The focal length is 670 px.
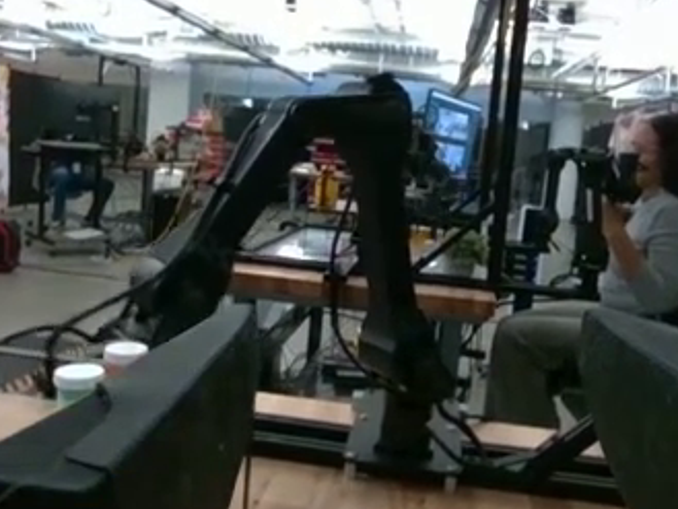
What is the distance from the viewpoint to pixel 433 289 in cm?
164.4

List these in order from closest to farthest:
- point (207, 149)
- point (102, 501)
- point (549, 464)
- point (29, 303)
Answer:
1. point (102, 501)
2. point (549, 464)
3. point (29, 303)
4. point (207, 149)

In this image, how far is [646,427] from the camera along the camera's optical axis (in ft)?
0.279

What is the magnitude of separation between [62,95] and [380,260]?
17.094 feet

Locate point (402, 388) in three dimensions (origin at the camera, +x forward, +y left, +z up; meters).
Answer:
(0.725, -0.070, -0.144)

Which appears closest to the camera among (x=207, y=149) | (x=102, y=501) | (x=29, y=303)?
(x=102, y=501)

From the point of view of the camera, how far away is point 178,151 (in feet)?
17.598

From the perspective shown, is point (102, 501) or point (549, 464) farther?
point (549, 464)

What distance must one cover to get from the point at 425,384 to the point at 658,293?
1168mm

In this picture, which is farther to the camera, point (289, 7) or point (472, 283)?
point (289, 7)

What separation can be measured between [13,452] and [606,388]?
7.6 centimetres

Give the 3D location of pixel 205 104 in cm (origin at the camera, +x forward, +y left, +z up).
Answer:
(532.4, 106.1, 120.2)

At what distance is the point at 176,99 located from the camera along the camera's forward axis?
5.340 metres

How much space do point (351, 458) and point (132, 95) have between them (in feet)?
16.606

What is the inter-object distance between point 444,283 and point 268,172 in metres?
1.124

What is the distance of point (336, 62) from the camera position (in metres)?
5.066

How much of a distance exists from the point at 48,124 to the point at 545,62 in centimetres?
381.1

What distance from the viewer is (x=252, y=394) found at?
104 mm

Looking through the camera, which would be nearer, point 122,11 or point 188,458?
point 188,458

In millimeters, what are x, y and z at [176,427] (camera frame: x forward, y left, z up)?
(73, 17, -19)

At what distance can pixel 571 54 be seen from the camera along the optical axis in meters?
4.693

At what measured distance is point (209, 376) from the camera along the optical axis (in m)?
0.083

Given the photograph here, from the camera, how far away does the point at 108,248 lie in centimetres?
529.1
